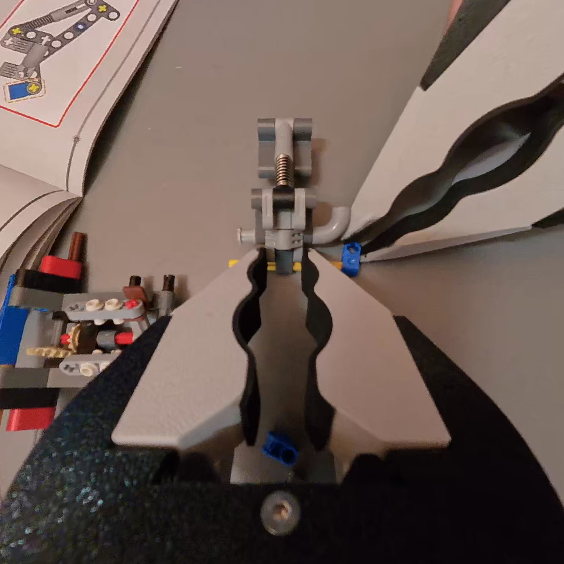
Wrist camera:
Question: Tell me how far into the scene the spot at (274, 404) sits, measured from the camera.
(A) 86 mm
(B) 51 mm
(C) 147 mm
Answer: C

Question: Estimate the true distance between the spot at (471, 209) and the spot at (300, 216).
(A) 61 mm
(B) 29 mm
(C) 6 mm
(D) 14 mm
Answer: A

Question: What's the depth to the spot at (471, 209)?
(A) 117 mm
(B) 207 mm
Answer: A

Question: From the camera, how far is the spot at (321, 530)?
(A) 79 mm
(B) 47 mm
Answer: B

